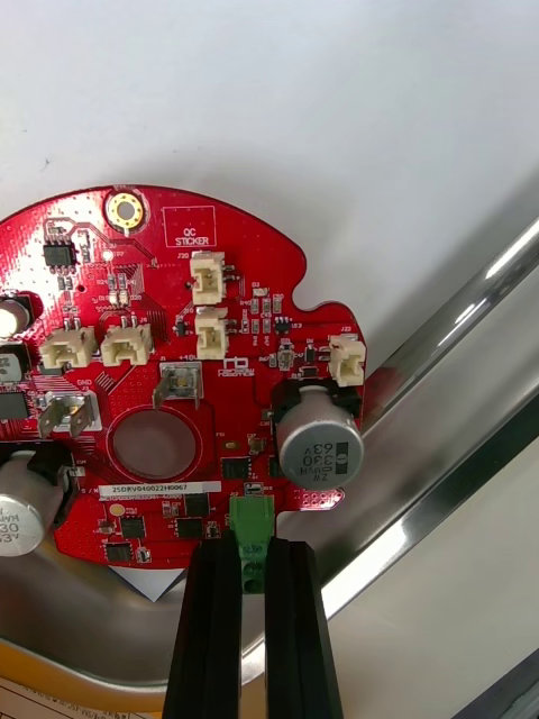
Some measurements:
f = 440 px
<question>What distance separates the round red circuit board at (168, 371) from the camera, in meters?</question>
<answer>0.09 meters</answer>
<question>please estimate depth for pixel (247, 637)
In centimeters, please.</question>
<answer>11 centimeters</answer>
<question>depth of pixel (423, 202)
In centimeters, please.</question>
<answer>11 centimeters</answer>
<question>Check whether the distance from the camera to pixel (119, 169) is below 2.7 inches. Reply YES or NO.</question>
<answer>NO</answer>
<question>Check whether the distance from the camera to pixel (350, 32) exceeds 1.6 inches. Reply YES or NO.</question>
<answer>YES</answer>
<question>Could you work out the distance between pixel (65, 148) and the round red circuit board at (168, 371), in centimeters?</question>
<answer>5 centimeters</answer>
